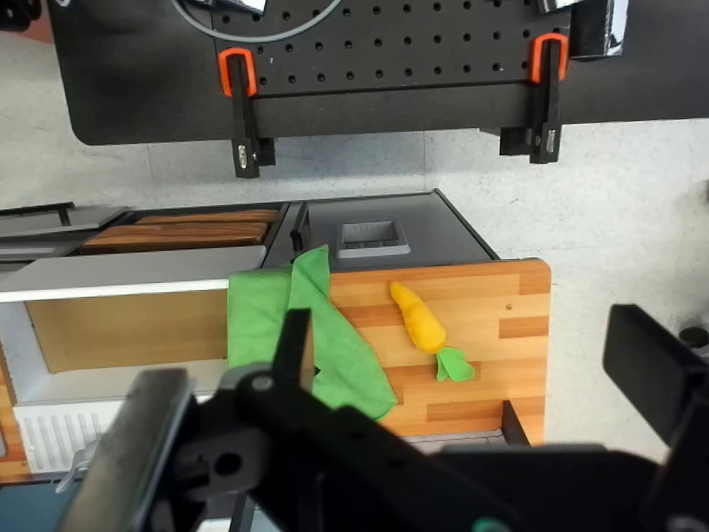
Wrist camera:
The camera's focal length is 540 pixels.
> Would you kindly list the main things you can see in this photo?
I can see a green cloth, a yellow toy vegetable with a green leafy top, a wooden surface, a white open compartment, a dark table with clamps, and parts of a black gripper.
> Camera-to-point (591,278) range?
128.1 centimetres.
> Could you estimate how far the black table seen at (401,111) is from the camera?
49.9 centimetres.
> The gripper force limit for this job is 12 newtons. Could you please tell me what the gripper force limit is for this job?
12 newtons
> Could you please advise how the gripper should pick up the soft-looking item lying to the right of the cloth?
Please grasp it gently around the middle of its body and lift it straight up.
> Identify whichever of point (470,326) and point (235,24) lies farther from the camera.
Point (470,326).
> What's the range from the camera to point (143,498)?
8.2 centimetres.
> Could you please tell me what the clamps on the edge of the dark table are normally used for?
They are normally used to hold something firmly in place against a surface.
